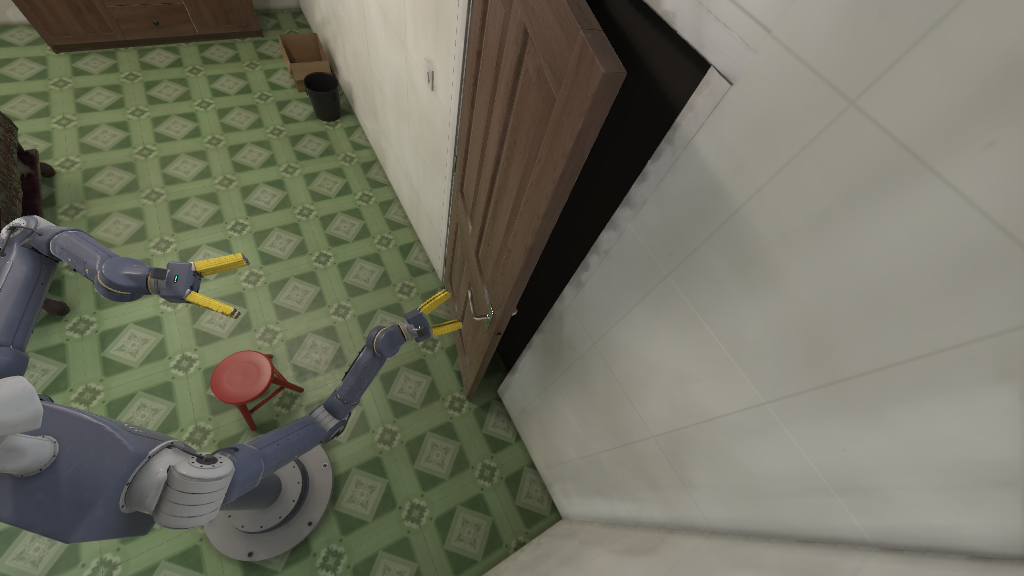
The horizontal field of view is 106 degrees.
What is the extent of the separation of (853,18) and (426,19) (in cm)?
137.6

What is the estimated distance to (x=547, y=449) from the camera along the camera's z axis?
6.193 ft

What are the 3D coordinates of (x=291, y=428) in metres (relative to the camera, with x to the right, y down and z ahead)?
(-0.605, 0.385, 1.070)

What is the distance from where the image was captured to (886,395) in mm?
552

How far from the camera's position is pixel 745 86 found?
57.3 centimetres

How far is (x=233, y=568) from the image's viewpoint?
1.71 m

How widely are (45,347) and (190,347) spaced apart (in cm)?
63.4

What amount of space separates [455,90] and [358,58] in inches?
58.68

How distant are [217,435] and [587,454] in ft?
5.91

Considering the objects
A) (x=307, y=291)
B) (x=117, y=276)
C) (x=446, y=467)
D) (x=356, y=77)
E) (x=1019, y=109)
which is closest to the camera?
(x=1019, y=109)

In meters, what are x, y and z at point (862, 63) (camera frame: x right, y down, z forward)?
(0.409, -0.262, 0.456)

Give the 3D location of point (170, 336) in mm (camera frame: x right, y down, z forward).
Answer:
(-1840, 261, 2103)

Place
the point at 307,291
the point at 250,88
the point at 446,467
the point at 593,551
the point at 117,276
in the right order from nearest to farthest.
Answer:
the point at 117,276, the point at 593,551, the point at 446,467, the point at 307,291, the point at 250,88

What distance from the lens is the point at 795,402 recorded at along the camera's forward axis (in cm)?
67.6

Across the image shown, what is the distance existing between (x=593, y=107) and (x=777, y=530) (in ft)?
3.00

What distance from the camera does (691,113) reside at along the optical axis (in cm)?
66.1

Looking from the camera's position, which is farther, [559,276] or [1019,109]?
[559,276]

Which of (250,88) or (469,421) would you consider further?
(250,88)

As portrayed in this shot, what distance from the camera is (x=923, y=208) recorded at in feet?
1.49

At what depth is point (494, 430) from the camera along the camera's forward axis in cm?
220.5

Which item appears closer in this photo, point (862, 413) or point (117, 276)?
point (862, 413)

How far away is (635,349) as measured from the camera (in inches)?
40.02

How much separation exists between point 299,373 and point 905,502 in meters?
2.35
